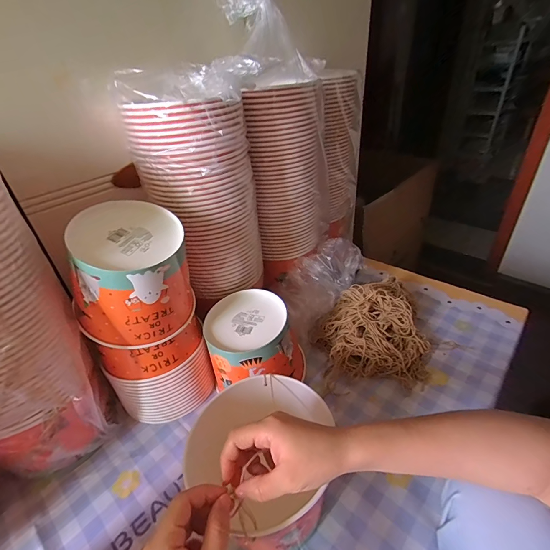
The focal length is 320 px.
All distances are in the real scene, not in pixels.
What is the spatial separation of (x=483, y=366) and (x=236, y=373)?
438mm

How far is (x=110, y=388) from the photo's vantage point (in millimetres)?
500

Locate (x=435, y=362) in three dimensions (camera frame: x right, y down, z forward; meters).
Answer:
(0.285, 0.155, 0.568)

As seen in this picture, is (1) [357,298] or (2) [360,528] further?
(1) [357,298]

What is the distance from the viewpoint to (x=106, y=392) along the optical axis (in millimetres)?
492

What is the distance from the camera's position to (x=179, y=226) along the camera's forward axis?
41.6cm

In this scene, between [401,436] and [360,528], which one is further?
[360,528]

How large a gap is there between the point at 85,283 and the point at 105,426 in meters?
0.22

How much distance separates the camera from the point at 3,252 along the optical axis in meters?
0.32

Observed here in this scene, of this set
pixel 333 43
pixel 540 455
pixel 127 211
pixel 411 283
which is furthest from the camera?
pixel 333 43

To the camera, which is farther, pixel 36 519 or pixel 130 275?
pixel 36 519

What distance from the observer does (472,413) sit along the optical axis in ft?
1.03

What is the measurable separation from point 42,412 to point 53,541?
16.7 cm

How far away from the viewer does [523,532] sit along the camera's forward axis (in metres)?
0.29

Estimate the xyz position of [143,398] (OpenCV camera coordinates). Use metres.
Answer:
(-0.200, 0.188, 0.488)

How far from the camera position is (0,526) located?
0.41m

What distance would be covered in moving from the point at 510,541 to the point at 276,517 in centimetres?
21.6

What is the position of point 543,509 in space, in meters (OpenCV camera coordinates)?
(0.247, 0.216, 0.294)

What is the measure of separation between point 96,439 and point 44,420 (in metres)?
0.10

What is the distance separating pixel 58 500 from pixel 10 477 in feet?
0.25

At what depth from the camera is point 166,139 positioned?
1.344ft

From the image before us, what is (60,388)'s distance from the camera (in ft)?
1.26

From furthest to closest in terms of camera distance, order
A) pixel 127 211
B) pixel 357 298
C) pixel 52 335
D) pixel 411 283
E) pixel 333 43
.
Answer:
pixel 333 43 > pixel 411 283 > pixel 357 298 > pixel 127 211 > pixel 52 335
